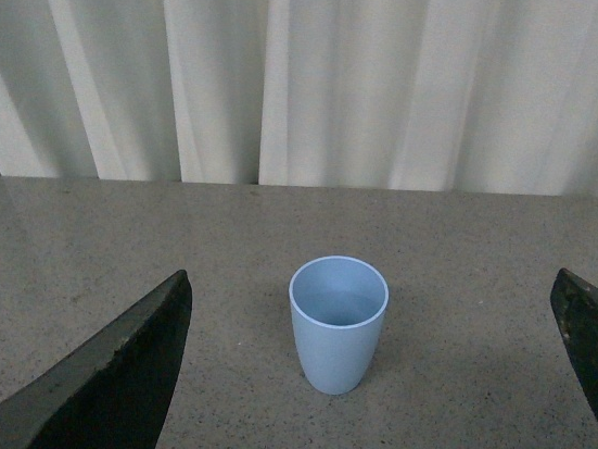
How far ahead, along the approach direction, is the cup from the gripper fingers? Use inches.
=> Approximately 8.5 inches.
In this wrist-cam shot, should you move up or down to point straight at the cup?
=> I'd say down.
